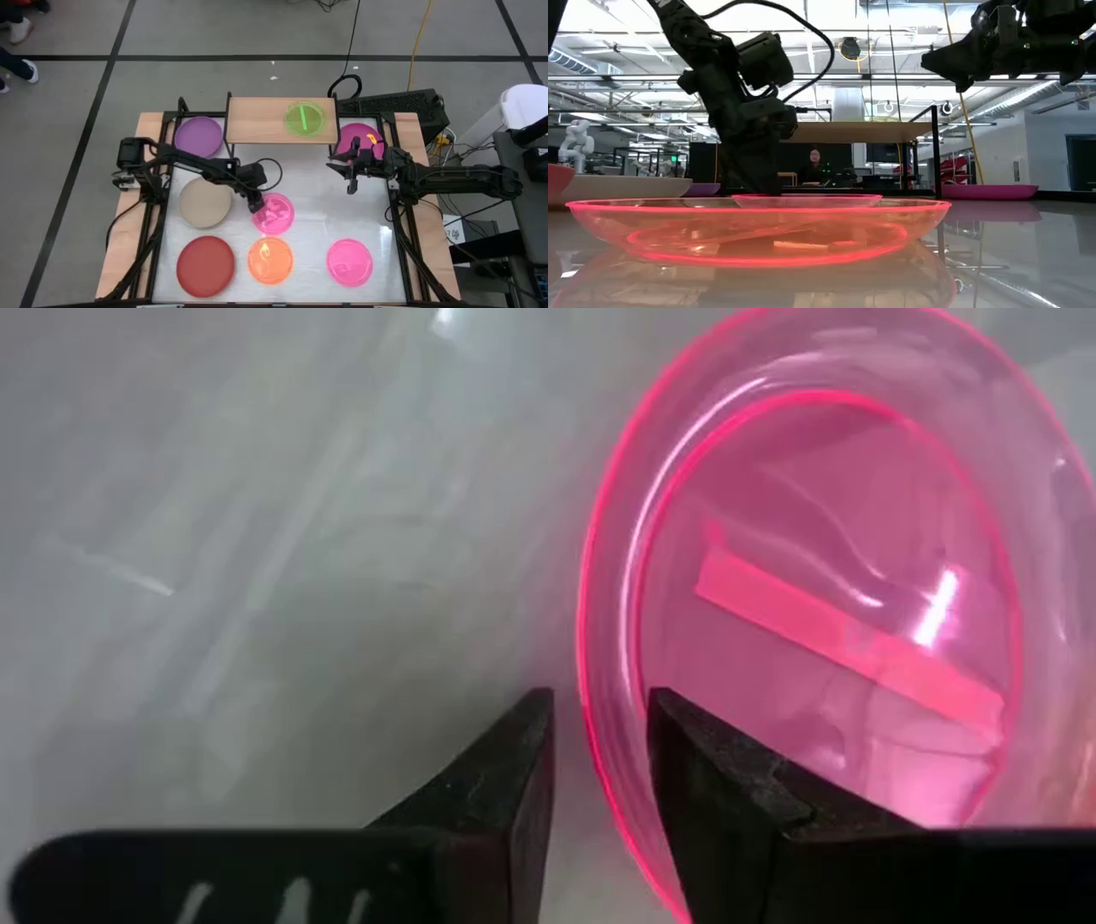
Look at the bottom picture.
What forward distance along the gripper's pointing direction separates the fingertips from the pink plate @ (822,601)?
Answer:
That'd be 27 millimeters.
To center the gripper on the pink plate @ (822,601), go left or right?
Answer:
That's right.
